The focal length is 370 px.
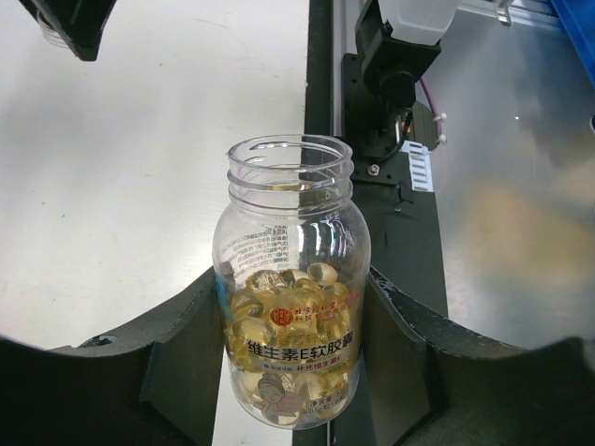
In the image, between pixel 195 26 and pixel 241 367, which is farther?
pixel 195 26

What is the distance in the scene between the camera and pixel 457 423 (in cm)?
6.0

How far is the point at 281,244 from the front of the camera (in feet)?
0.345

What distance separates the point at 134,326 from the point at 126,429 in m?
0.026

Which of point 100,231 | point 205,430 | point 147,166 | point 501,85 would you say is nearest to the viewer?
point 205,430

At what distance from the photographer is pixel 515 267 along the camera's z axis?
1.437 feet

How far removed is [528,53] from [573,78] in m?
0.085

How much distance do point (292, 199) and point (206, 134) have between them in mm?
352

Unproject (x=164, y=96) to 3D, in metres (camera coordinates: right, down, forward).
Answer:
(-0.155, -0.148, 0.431)

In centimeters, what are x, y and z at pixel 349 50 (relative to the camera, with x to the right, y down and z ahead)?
(7.3, -24.3, 52.0)

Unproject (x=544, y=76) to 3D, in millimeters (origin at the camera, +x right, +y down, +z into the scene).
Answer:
(398, -236, 587)

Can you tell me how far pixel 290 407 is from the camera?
12.2 centimetres

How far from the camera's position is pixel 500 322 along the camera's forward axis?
40.5cm

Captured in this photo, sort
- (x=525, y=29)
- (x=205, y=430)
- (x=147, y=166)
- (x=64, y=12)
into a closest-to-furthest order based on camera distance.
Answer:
(x=205, y=430), (x=64, y=12), (x=147, y=166), (x=525, y=29)

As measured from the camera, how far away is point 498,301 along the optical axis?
41.5 centimetres

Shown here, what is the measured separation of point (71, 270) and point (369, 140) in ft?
1.151

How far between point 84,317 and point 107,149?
17.6 centimetres

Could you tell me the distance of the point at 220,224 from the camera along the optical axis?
0.116 meters

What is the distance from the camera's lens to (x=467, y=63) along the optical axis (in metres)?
0.562

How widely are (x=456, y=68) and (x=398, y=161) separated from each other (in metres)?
0.216

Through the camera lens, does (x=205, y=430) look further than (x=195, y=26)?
No

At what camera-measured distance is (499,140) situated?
1.686ft

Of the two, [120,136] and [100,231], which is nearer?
[100,231]
